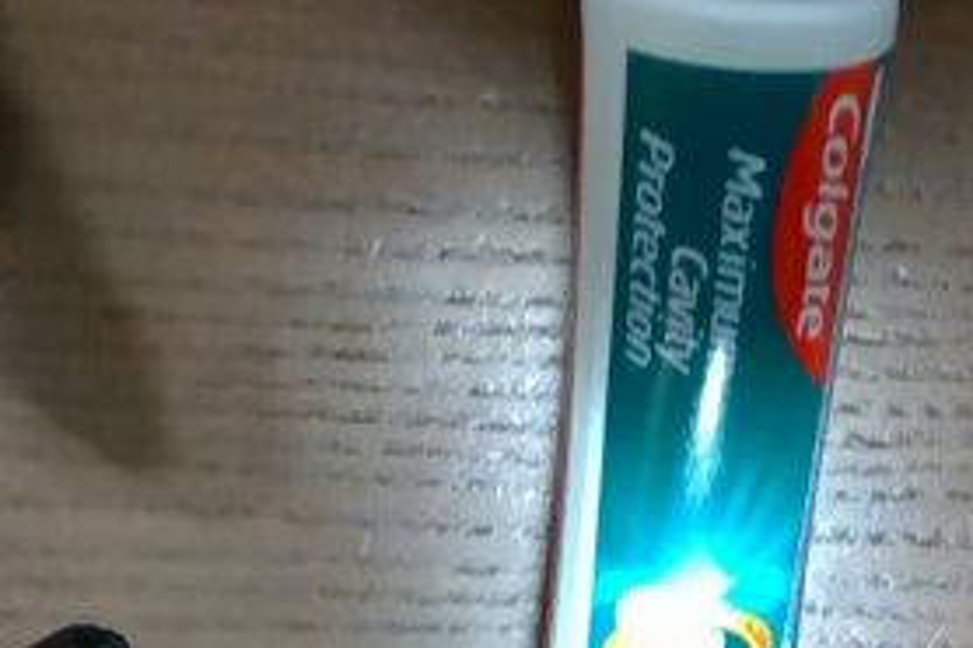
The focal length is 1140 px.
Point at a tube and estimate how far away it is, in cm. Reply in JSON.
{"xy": [740, 8], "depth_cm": 7.1}
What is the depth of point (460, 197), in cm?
9.8
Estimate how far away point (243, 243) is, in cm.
9.9
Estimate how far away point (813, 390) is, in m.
0.086
